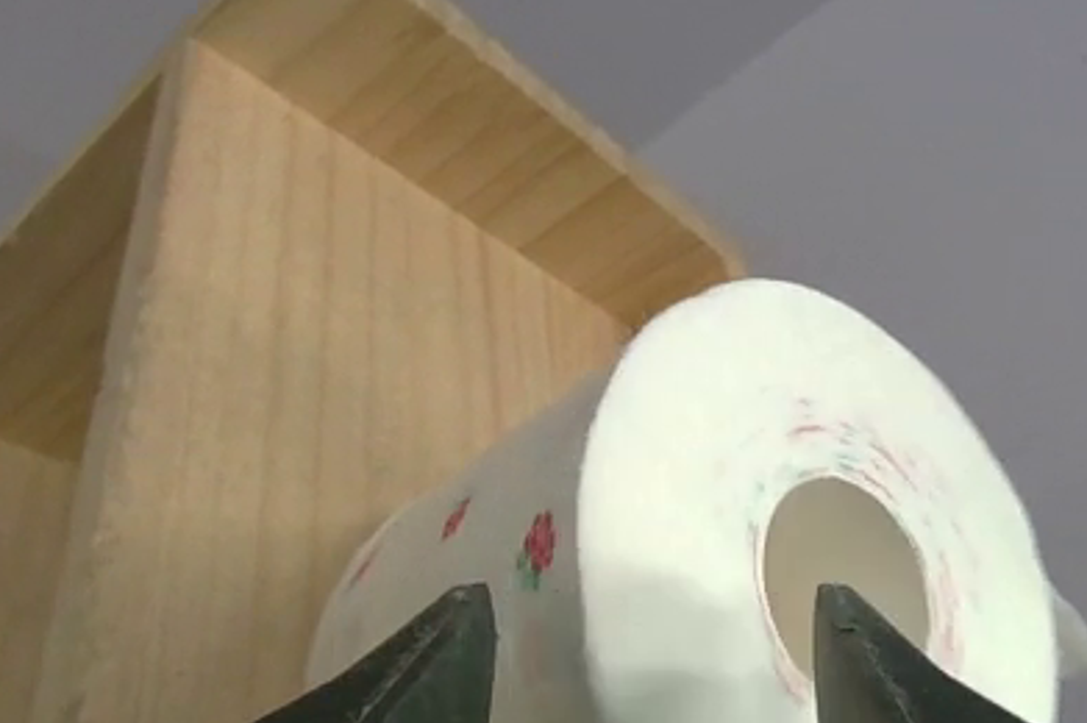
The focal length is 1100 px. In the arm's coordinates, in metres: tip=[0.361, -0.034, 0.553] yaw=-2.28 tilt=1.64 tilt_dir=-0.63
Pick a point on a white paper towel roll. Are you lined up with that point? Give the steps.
White paper towel roll: pixel (763, 451)
Going straight down, the gripper lands at: (649, 608)
Error right in the picture: about 0.008 m
Error up in the picture: about 0.027 m
Picture right, in the arm's axes = (cos(yaw), sin(yaw)) = (cos(-2.28), sin(-2.28)) = (-0.651, -0.759)
Picture up, in the arm's axes = (-sin(yaw), cos(yaw)) = (0.759, -0.651)
Move = error right * picture right + error up * picture up = 0.008 * (-0.651, -0.759) + 0.027 * (0.759, -0.651) = (0.015, -0.024) m
Goal = tip + move = (0.361, -0.034) + (0.015, -0.024) = (0.376, -0.058) m
Length of the move = sqrt(0.015^2 + (-0.024)^2) = 0.028 m
Lined up (within 0.02 m)? 0.028 >= 0.02, so no
